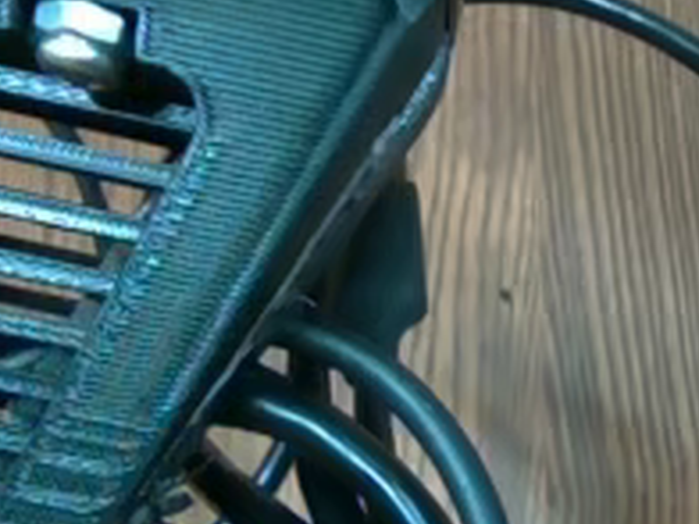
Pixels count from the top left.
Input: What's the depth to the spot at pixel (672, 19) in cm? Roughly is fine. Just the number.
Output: 36
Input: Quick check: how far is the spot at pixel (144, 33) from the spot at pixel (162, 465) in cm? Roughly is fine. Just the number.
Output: 4
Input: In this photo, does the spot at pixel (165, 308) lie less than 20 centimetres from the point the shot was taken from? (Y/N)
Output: Y.
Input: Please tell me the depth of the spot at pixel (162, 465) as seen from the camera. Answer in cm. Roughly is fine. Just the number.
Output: 9
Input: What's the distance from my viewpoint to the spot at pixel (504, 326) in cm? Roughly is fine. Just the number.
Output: 34
